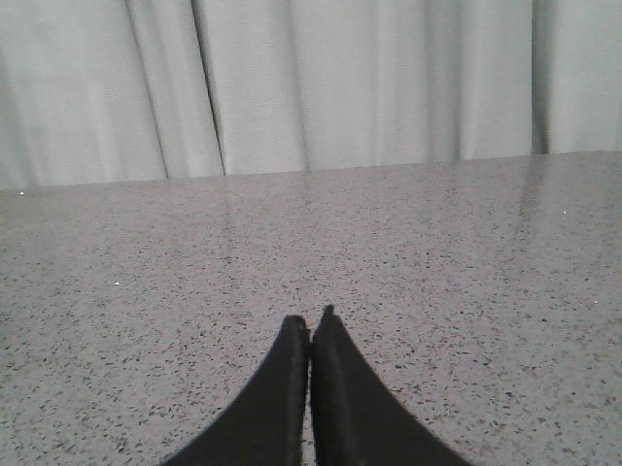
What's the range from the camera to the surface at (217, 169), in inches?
24.0 inches.
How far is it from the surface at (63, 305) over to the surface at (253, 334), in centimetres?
14.4 centimetres.
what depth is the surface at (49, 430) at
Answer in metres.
0.227 metres.
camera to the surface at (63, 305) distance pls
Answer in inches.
13.1 inches.
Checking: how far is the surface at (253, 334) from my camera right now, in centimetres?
28.8 centimetres.
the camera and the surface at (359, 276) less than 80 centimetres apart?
Yes.
